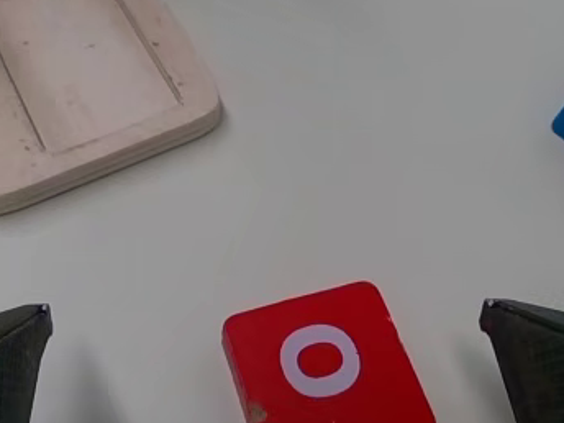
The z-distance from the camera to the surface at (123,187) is 14.4 centimetres.
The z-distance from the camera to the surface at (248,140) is 15.5 centimetres.
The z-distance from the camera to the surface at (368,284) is 12.7 centimetres.
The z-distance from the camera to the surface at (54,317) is 12.7 centimetres.
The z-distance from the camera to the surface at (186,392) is 12.2 centimetres.
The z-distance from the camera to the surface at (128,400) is 12.0 centimetres.
